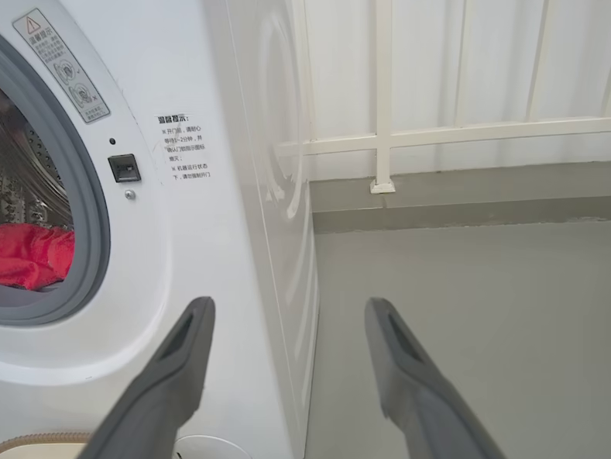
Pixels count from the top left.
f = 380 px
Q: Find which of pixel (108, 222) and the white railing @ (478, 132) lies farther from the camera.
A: the white railing @ (478, 132)
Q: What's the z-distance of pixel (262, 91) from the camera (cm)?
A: around 37.7 centimeters
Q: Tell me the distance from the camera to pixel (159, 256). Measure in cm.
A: around 33.4 centimeters
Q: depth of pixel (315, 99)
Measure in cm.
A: around 124.3 centimeters
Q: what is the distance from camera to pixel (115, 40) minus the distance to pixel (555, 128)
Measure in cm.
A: around -91.2 centimeters
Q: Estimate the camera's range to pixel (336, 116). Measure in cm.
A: around 125.7 centimeters
